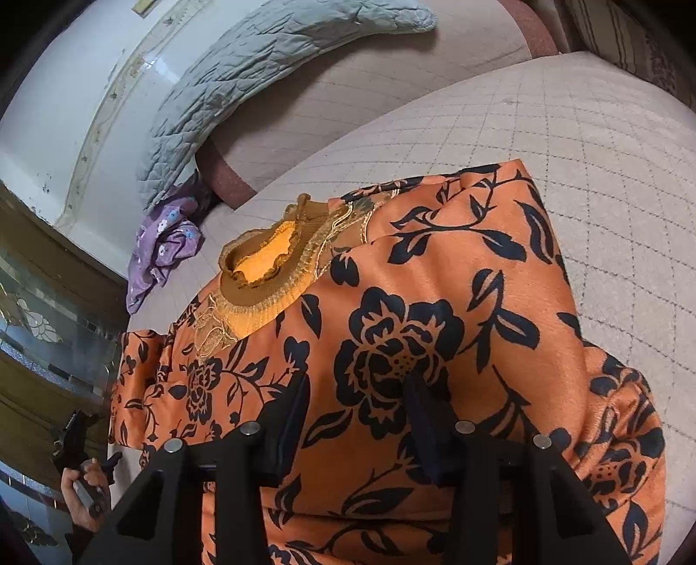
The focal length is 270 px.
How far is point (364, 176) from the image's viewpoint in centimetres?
25.6

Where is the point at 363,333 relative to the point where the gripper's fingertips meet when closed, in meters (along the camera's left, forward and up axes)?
(-0.004, 0.010, 0.022)

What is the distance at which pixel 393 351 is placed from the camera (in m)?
0.127

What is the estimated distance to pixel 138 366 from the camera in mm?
268

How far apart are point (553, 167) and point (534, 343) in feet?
0.492

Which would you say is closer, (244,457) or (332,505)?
(244,457)

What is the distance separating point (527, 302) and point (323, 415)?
113 millimetres

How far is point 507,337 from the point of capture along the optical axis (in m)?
0.099

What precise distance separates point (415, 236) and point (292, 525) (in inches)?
6.73

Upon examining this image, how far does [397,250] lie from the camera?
0.497 ft

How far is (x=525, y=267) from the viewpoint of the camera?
0.351 feet

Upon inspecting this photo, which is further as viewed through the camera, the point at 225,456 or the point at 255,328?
the point at 255,328

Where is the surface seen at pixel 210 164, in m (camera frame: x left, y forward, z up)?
(0.284, 0.425, 0.282)

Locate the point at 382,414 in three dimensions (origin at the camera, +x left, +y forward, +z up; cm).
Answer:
(-1.3, 11.6, -5.0)

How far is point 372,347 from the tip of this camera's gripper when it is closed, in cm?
1.8

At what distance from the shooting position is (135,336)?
0.939 ft

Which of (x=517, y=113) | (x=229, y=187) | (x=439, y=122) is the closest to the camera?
(x=517, y=113)

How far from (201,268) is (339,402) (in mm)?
384

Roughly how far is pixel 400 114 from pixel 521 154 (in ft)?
0.709

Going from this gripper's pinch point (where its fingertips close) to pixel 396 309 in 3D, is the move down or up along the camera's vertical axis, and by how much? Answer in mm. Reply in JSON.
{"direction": "up", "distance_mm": 35}

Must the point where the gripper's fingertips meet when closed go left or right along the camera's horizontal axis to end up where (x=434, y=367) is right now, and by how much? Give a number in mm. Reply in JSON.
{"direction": "right", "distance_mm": 35}

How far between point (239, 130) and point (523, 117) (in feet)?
1.435

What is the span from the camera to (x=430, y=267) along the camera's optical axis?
136mm

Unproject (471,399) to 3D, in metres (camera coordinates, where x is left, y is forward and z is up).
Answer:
(-0.049, 0.098, -0.038)

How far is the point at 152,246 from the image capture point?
423 mm

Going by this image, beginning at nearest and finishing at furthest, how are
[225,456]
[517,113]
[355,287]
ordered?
[225,456] → [355,287] → [517,113]

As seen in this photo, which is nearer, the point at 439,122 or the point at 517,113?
the point at 517,113
